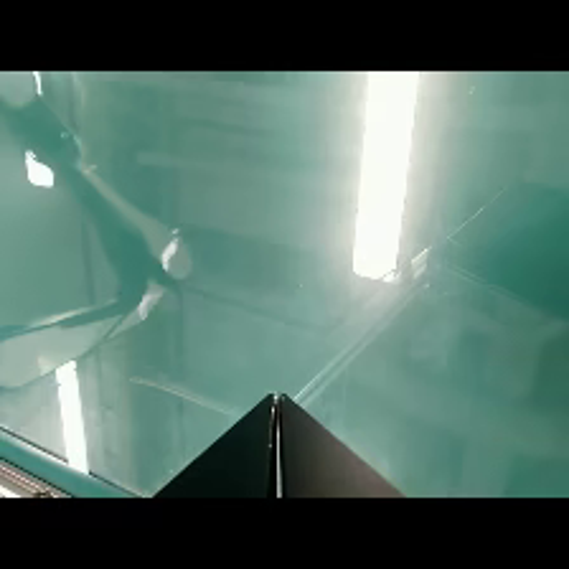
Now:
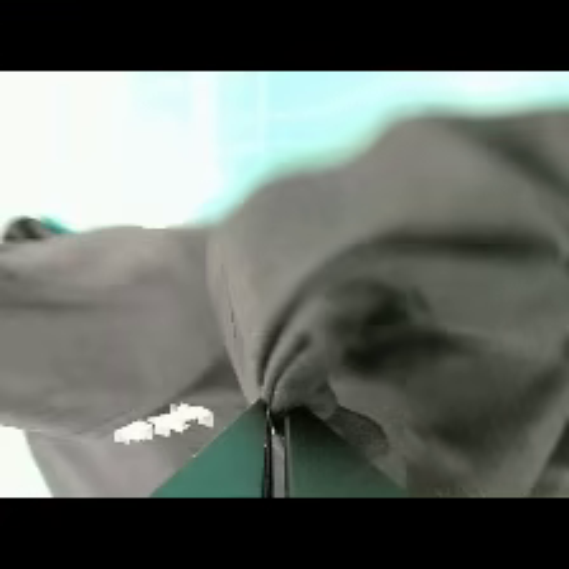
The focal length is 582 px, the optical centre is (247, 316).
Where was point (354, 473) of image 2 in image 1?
on the gripper
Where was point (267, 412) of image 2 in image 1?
on the gripper
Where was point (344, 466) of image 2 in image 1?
on the gripper
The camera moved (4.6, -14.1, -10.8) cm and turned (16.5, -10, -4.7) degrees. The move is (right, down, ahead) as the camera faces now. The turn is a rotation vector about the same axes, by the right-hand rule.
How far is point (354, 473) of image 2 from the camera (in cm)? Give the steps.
Match in image 1: it moves with the camera, so can't triangulate
Depth by eye ≈ 11.3 cm
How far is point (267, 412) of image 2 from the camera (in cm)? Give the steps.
Match in image 1: it moves with the camera, so can't triangulate
Depth by eye ≈ 14.9 cm
